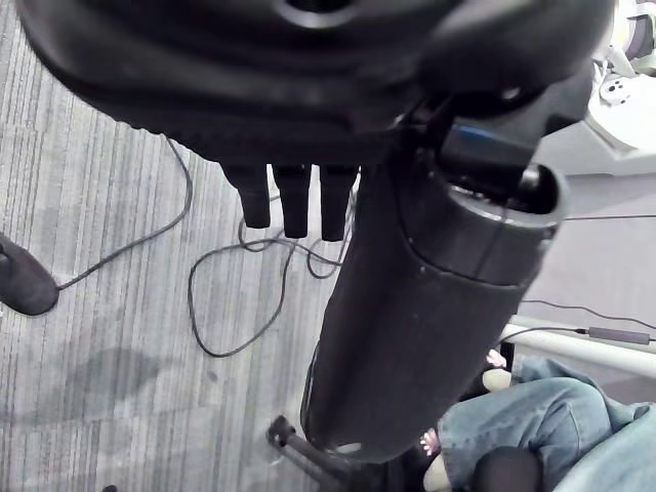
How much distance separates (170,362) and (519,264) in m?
0.73

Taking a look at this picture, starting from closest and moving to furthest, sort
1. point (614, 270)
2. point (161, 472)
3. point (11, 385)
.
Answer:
point (11, 385) → point (161, 472) → point (614, 270)

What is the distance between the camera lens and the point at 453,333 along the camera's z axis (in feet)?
0.21

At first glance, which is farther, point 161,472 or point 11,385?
point 161,472

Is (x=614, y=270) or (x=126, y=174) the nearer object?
(x=126, y=174)

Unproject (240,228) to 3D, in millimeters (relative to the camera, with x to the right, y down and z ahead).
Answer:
(-235, -68, 708)

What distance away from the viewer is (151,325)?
0.61 meters

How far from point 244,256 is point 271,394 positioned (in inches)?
13.96

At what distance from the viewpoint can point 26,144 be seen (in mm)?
489

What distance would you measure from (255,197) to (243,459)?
82.9cm

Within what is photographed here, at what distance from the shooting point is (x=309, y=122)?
0.173ft

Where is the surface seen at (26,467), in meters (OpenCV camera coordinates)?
(-0.537, 0.355, 0.507)

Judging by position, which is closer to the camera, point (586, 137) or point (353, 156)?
point (353, 156)

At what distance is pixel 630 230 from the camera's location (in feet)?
3.69

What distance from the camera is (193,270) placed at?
65.2 centimetres

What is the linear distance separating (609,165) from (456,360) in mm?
1326

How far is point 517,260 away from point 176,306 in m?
0.70

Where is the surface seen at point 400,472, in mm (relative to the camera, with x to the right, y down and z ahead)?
(129, 486, 708)

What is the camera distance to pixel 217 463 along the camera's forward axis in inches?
28.06

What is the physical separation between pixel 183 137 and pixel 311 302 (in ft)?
2.60

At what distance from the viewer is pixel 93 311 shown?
55.6 centimetres

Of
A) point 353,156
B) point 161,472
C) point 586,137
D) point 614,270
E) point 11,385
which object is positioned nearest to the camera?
point 353,156

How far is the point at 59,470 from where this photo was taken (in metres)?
0.54
